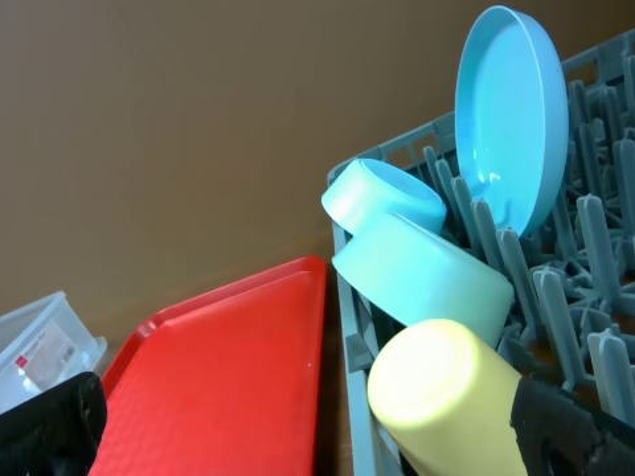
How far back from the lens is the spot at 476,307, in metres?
0.231 m
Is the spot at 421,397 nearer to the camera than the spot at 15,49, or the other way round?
The spot at 421,397
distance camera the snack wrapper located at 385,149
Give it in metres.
No snack wrapper in view
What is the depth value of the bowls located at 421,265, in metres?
0.234 m
